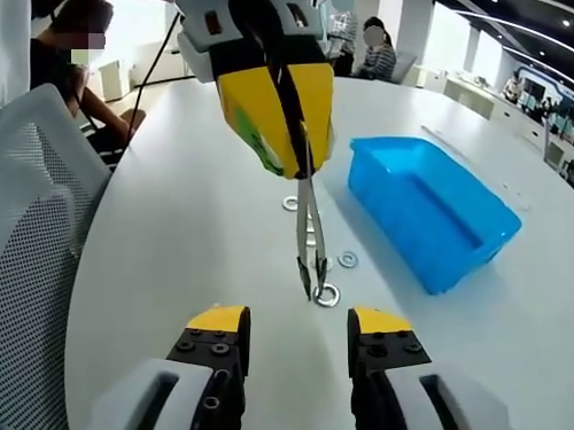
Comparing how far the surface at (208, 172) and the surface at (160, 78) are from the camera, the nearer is the surface at (208, 172).
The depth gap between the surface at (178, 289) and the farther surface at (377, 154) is 9.1 cm.
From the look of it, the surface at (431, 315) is 14.5 cm from the camera.
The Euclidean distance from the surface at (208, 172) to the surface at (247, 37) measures 18.9 cm.
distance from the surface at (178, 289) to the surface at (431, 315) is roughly 18.3 cm
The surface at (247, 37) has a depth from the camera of 8.8 cm.
